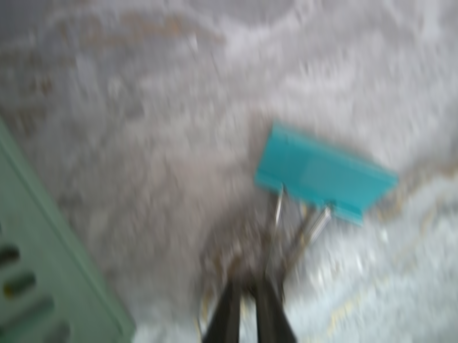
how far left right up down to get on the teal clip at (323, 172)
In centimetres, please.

3.1 cm to the right and 5.3 cm up

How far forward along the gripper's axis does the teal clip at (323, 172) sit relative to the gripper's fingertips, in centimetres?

0.9 cm

